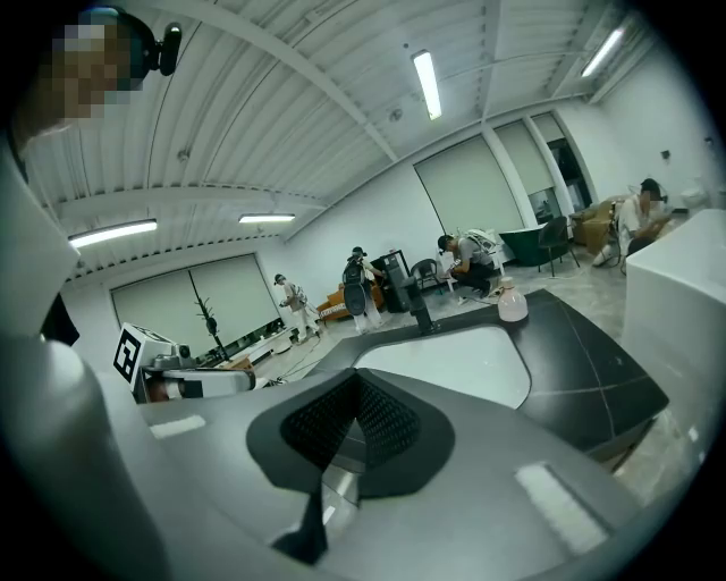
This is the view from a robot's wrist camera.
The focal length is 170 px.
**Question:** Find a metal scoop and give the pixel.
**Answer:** No metal scoop in view, so I can't say.

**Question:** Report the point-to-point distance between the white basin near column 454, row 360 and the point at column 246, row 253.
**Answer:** 4.84 meters

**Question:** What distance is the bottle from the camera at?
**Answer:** 0.34 meters

